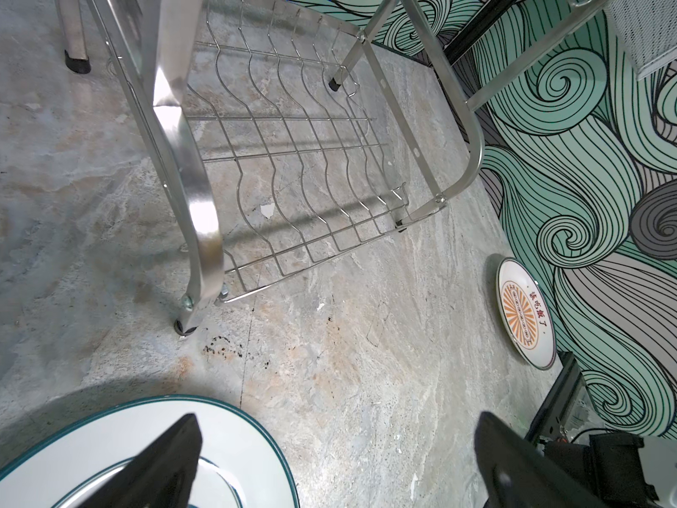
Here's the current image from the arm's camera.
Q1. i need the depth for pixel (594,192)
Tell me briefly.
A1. The depth of pixel (594,192) is 586 mm.

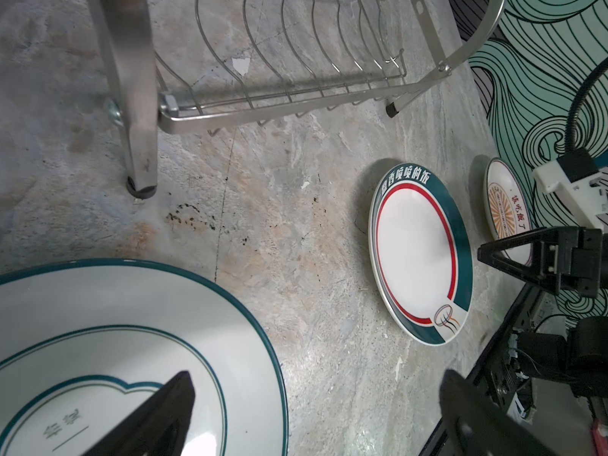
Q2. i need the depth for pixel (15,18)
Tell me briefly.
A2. The depth of pixel (15,18) is 158 mm.

